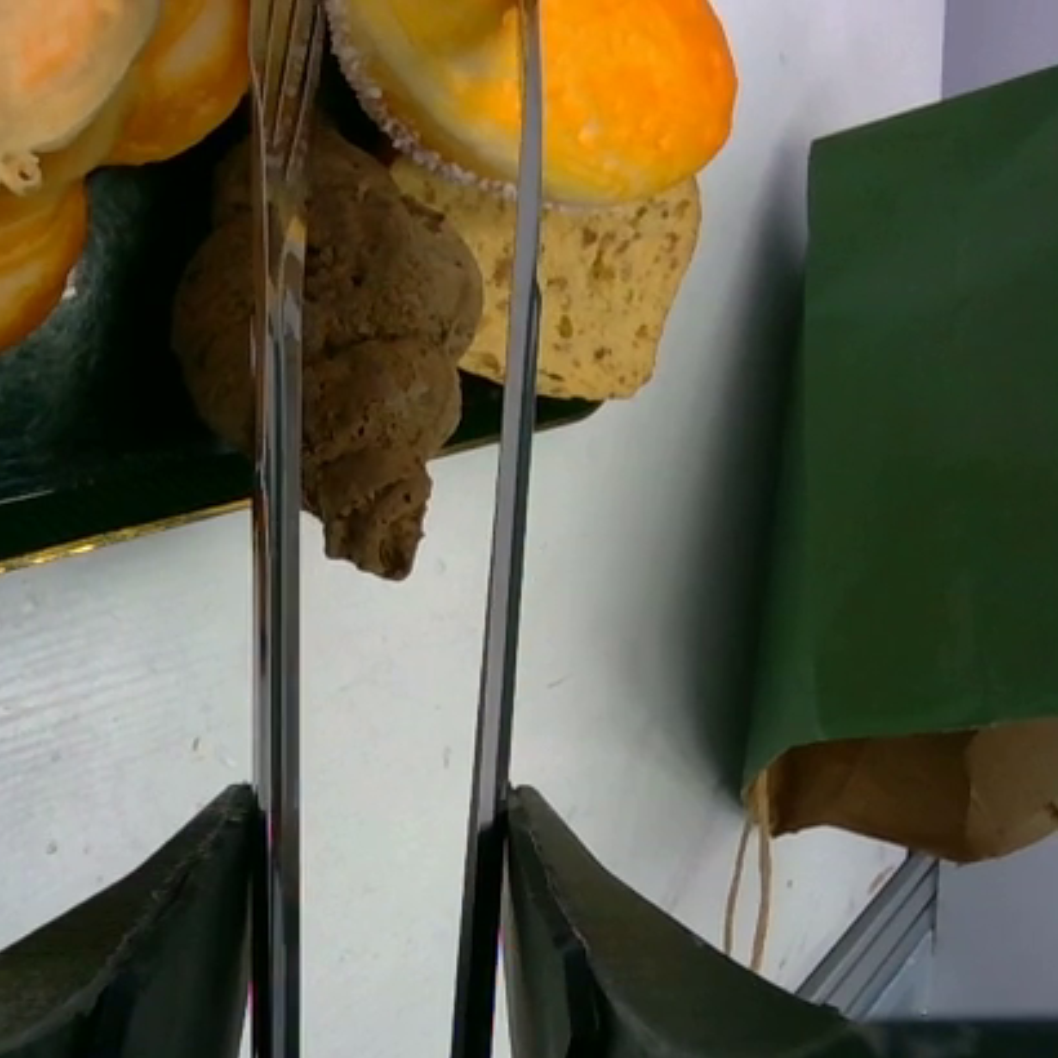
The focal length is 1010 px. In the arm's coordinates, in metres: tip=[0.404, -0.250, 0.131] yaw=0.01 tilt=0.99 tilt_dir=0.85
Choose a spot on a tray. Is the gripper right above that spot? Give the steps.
Tray: at (39, 452)
Spot straight below the gripper: (34, 665)
Gap right in the picture ≈ 0.002 m
Gap up in the picture ≈ 0.049 m
Picture right, in the arm's axes = (cos(yaw), sin(yaw)) = (cos(0.01), sin(0.01)) = (1.000, 0.010)
Picture up, in the arm's axes = (-sin(yaw), cos(yaw)) = (-0.010, 1.000)
Move = gap right · picture right + gap up · picture up = 0.002 · (1.000, 0.010) + 0.049 · (-0.010, 1.000) = (0.002, 0.049) m
Target = tip + move = (0.404, -0.250) + (0.002, 0.049) = (0.406, -0.201) m
Length of the move = √(0.002² + 0.049²) = 0.049 m
Lined up (within 0.02 m)? 0.049 ≥ 0.02, so no
